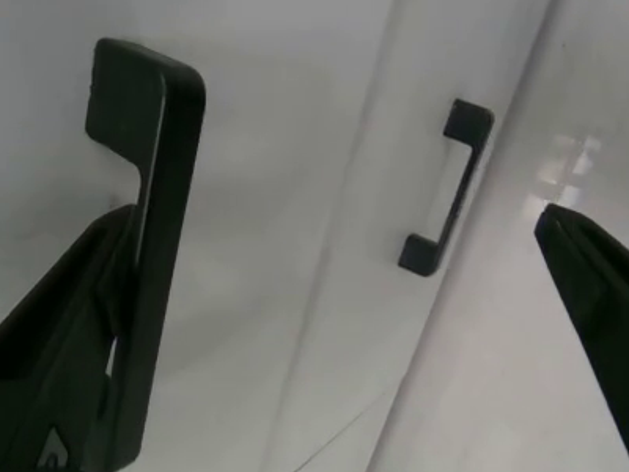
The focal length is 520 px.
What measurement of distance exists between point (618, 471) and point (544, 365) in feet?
0.37

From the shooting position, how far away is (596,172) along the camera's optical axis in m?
0.40

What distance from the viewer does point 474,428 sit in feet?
1.60

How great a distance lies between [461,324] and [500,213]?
10.9cm

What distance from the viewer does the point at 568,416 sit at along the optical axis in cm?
44.9

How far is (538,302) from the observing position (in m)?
0.44

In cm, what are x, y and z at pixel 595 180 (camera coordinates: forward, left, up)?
(40.3, -21.7, 4.3)

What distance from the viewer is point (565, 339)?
1.441 ft

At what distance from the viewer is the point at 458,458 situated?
506 mm

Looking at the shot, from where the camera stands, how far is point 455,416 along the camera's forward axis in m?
0.50

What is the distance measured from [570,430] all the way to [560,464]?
3.8cm

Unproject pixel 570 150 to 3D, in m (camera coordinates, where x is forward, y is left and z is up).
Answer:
(0.406, -0.199, 0.066)

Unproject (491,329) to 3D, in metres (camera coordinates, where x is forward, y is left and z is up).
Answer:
(0.461, -0.159, -0.085)

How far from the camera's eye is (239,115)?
0.599 ft

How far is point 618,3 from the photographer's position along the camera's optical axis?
37.7cm
